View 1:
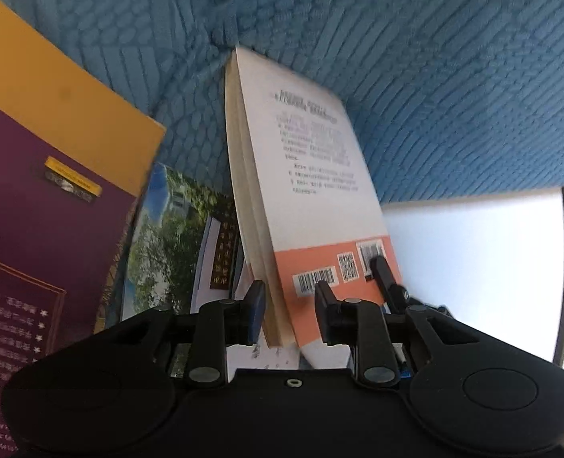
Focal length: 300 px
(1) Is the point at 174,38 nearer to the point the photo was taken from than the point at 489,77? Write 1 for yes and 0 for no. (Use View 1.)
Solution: 1
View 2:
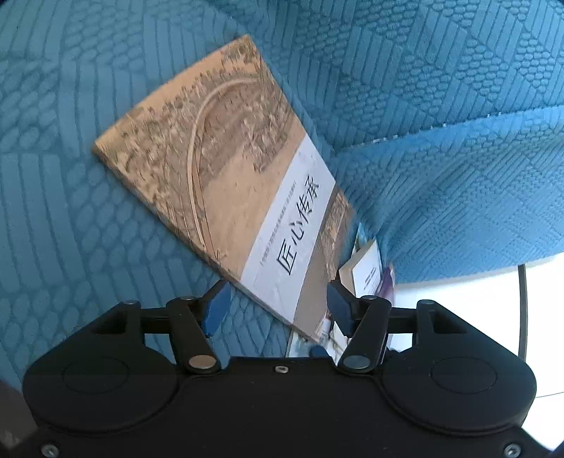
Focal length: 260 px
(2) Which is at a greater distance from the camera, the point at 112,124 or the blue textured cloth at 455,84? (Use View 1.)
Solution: the blue textured cloth at 455,84
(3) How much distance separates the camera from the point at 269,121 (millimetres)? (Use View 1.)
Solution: 184 mm
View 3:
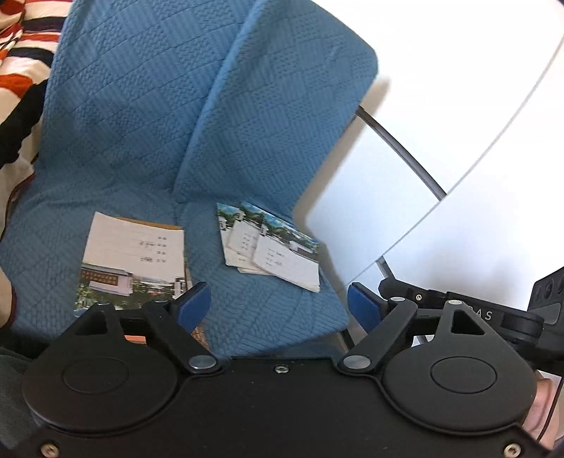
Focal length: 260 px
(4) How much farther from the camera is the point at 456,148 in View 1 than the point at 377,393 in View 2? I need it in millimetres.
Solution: 235 mm
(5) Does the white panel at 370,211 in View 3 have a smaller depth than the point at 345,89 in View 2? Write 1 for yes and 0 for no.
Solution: 0
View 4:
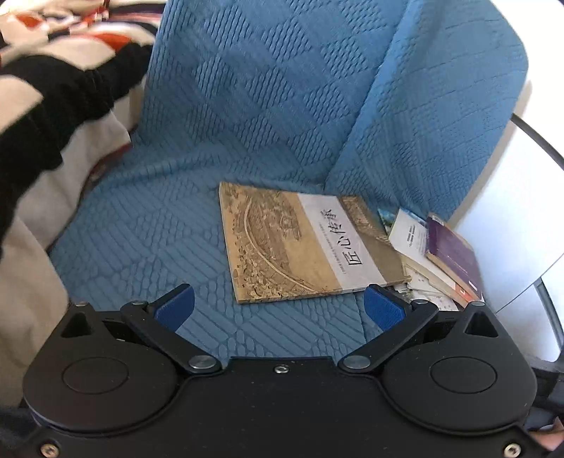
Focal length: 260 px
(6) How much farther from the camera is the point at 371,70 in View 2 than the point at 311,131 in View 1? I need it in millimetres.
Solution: 46 mm
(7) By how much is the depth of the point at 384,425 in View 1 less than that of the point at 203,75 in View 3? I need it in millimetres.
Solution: 402 mm
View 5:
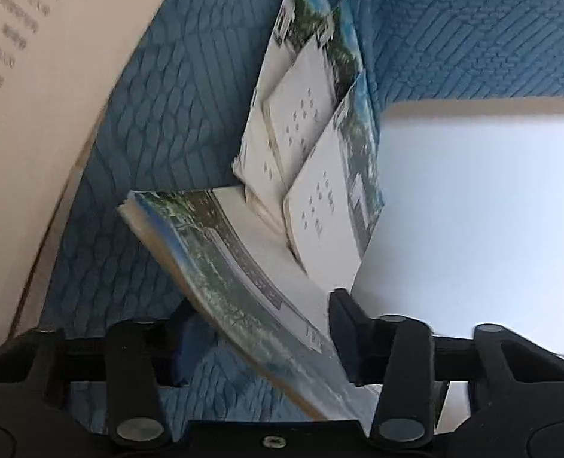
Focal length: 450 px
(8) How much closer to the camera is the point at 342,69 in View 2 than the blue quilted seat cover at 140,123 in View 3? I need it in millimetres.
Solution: 204 mm
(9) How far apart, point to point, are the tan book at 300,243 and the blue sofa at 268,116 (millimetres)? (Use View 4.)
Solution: 220 mm
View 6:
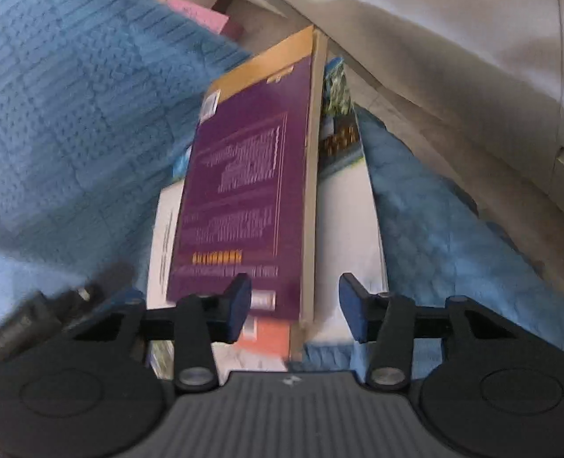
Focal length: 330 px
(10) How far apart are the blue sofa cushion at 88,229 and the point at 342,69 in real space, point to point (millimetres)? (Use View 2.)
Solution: 302 mm
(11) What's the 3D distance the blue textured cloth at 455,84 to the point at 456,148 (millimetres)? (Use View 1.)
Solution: 100 mm
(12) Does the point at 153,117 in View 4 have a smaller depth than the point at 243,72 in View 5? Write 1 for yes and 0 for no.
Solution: 0
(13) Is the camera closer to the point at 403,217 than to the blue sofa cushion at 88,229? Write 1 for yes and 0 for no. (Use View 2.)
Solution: 0
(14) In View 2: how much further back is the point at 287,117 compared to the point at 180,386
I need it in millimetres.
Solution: 192 mm
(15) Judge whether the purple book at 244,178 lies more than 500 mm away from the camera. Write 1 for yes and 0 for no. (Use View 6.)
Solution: 0
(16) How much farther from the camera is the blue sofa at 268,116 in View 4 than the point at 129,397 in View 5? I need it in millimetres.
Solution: 336 mm
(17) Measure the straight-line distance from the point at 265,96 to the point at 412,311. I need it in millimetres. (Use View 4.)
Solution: 385 mm
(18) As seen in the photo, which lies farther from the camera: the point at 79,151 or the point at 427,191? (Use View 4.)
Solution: the point at 427,191
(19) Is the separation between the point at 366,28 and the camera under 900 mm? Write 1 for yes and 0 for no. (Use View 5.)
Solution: 1
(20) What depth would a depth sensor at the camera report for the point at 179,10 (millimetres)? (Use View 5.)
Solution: 203 mm
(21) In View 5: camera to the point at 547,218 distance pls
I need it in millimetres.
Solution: 493 mm
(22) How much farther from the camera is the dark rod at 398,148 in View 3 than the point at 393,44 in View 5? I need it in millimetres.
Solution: 223 mm
